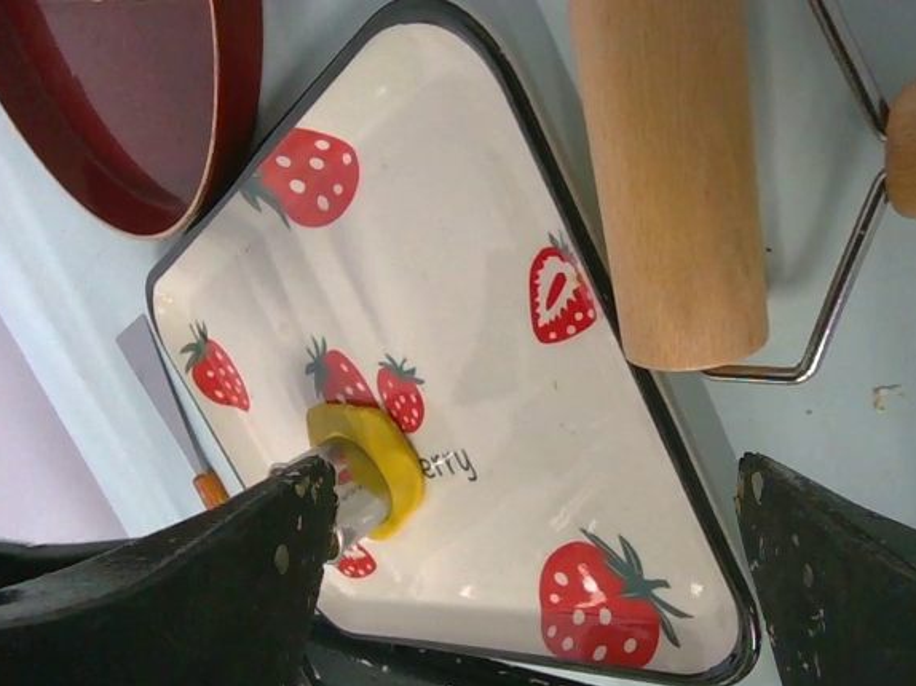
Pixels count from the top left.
### What's the distance to the white strawberry-print tray near (374, 286) from the camera position in cm? Roughly is fine. Write numbers in words.
thirty centimetres

### Find the left/right offset of the white strawberry-print tray near (374, 286) relative to the tips of the gripper. Answer in cm. Roughly is fine. Write numbers in words.
left seven centimetres

